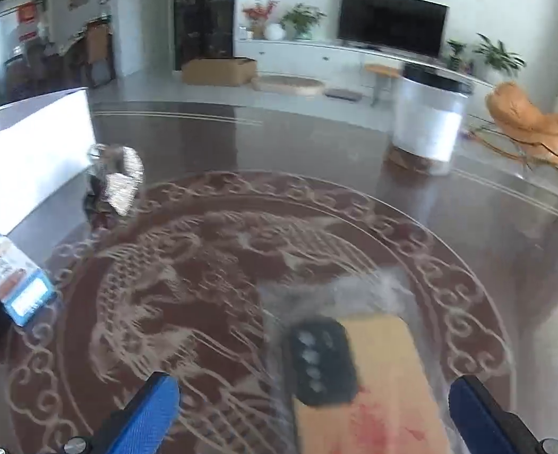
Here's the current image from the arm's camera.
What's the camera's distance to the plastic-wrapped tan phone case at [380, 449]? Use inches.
5 in.
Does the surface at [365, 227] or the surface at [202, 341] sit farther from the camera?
The surface at [365, 227].
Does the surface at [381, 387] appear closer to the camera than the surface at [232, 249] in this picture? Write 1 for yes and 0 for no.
1
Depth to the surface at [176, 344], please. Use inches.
8 in.
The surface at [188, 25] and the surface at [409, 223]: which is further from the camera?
The surface at [188, 25].
